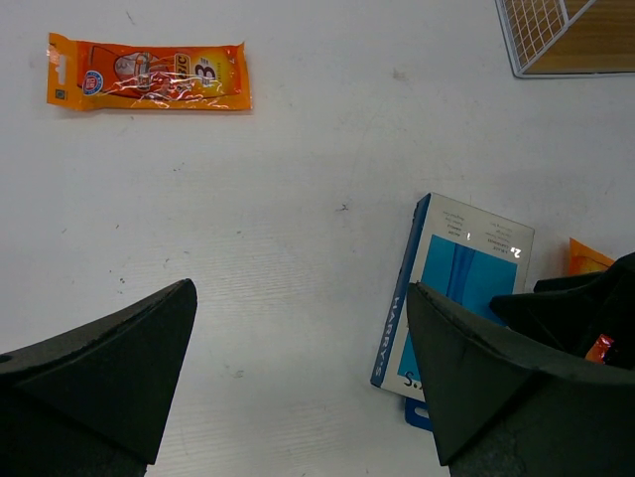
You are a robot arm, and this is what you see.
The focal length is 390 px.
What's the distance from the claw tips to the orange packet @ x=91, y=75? ~35 cm
